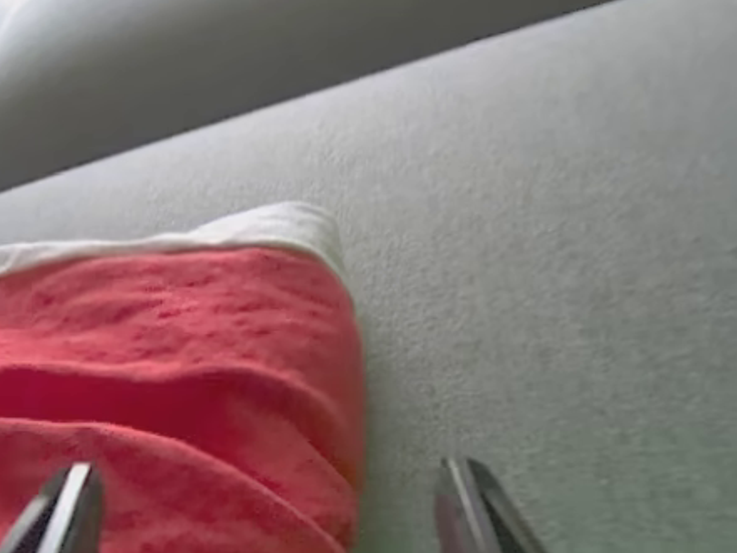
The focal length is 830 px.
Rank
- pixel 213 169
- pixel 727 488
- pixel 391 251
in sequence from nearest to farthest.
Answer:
pixel 727 488 < pixel 391 251 < pixel 213 169

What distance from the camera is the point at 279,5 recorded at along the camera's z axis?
493 millimetres

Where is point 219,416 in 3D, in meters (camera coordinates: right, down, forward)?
(-0.027, 0.026, 0.148)

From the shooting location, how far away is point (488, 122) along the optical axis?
267 millimetres

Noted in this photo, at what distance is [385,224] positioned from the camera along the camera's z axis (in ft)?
0.793

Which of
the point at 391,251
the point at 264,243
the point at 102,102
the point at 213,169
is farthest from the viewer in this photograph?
the point at 102,102

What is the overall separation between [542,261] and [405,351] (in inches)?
1.60

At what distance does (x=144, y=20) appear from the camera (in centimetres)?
52.2

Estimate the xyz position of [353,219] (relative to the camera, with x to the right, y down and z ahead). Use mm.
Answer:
(-5, -16, 250)

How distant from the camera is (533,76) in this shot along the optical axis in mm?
282

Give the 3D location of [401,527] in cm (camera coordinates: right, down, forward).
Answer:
(0.7, 5.1, 16.7)

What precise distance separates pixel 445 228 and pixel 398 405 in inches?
2.40

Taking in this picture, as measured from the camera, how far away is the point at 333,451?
155 millimetres

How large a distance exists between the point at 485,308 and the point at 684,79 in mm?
99

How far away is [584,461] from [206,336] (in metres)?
0.079

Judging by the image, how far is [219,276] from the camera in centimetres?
18.7

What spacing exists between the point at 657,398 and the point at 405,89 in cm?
16.5

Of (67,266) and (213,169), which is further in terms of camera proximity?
(213,169)

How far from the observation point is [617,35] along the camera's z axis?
28.5 cm

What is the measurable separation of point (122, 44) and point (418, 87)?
28.9cm

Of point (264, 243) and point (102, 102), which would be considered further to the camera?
point (102, 102)

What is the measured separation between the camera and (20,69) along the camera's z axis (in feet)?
1.817

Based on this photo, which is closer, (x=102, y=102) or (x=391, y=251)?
(x=391, y=251)
